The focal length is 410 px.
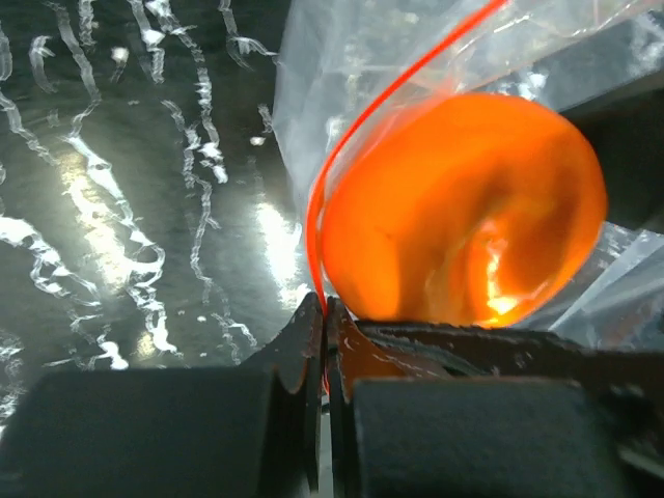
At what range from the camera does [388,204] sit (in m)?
0.103

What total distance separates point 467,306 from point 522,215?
2.9cm

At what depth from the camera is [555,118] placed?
110 mm

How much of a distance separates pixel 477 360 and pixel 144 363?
0.893ft

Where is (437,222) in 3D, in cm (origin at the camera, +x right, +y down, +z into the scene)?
(2.7, -0.8, 10.4)

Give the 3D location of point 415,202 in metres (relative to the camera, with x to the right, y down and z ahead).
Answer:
(0.021, -0.013, 0.101)

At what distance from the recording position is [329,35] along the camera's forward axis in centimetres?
25.8

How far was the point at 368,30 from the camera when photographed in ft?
0.864

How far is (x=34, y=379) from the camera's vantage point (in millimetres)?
267

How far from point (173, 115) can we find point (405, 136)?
0.190 m

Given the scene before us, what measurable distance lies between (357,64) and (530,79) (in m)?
0.174

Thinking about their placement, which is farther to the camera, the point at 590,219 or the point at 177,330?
the point at 177,330

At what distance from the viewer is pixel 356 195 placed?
10.9 centimetres

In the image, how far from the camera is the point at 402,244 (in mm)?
103

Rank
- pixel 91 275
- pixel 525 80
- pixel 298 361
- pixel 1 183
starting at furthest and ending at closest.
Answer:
pixel 525 80 → pixel 91 275 → pixel 1 183 → pixel 298 361

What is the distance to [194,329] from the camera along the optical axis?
0.294 meters

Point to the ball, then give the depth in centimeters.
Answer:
[462, 208], 10.6 centimeters

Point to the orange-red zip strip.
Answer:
[312, 243]

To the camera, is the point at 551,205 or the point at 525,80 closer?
the point at 551,205
